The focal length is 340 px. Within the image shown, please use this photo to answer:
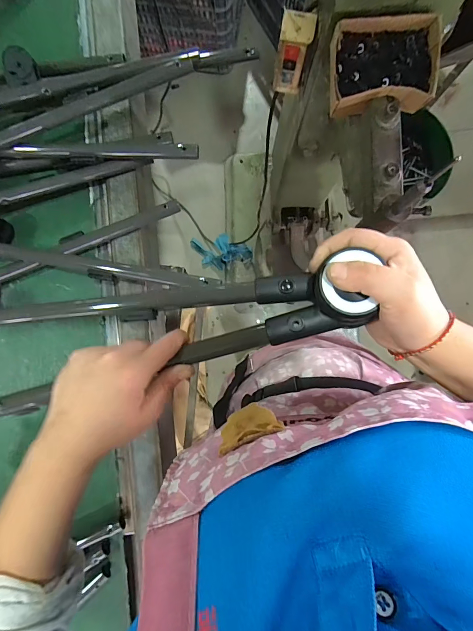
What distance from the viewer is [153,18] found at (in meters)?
1.161

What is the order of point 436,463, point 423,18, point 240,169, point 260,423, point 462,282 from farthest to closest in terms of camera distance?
point 462,282
point 240,169
point 423,18
point 260,423
point 436,463

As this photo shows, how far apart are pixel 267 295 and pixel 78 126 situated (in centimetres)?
45.0

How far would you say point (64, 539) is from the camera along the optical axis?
0.268 meters

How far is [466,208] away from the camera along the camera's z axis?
145.8 cm

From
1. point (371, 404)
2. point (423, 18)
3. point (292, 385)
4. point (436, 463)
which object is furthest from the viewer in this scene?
point (423, 18)

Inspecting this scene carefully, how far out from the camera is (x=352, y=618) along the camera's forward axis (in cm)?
14.2

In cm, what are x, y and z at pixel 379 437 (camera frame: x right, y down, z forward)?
(7.8, 6.6, 18.5)

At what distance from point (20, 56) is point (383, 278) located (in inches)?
22.30

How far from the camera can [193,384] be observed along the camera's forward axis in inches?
44.76

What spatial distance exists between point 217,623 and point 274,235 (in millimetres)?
1174

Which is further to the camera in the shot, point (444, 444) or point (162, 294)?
point (162, 294)

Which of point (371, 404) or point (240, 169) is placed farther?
point (240, 169)

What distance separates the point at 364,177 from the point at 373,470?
0.430 metres

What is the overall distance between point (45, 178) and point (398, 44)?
0.525m

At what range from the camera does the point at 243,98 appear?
142.3 centimetres

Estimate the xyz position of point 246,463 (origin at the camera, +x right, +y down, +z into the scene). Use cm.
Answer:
(0.6, 9.0, 20.5)

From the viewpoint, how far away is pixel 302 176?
0.893 meters

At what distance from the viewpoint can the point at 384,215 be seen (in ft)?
1.400

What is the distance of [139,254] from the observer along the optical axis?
49.5 cm

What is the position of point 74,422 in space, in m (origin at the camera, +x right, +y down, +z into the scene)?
(-0.128, 0.085, 0.268)

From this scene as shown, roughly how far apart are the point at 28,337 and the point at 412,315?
508 mm

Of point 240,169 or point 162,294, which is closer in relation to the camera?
point 162,294
